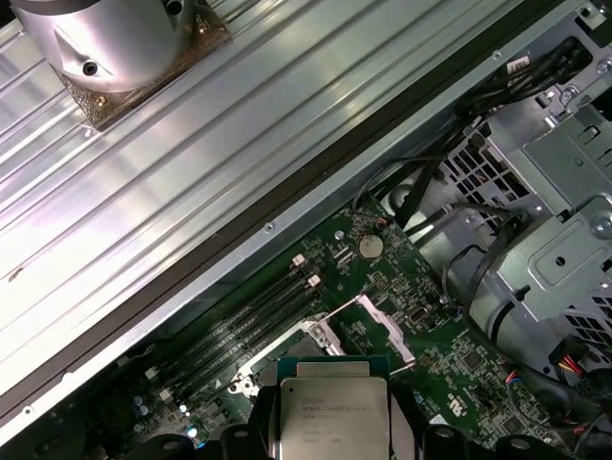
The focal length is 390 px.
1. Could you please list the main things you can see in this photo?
I can see a processor held by a black gripper, a green circuit board in a metal computer case, black cables, a round coin battery, and a ridged silver metal surface with a cylindrical metal part on it.
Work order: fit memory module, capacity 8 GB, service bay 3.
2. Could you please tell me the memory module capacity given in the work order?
The work order gives a memory module capacity of 8 GB.
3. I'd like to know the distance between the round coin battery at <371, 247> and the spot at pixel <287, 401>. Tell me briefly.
About 18.8 cm apart.
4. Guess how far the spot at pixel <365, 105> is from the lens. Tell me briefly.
Roughly 37.4 cm.
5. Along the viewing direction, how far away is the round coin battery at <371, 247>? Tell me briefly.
Approximately 31.9 cm.
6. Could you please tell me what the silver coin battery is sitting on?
On the green circuit board.
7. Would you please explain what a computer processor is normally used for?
It is normally used to carry out a computer's instructions and calculations.
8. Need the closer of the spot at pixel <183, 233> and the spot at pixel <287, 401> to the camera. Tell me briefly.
The spot at pixel <287, 401>, by the look of it.
